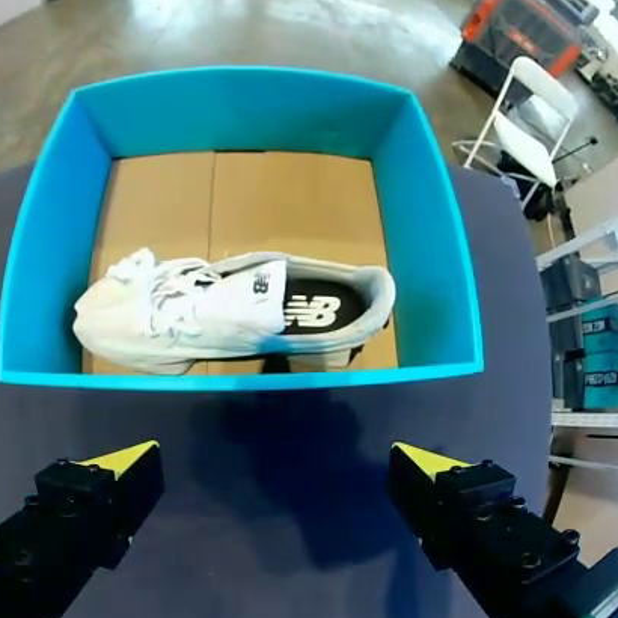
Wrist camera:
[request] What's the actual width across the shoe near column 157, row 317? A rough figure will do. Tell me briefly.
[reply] To fit around the shoe near column 157, row 317, the fingers should spread 8 cm.
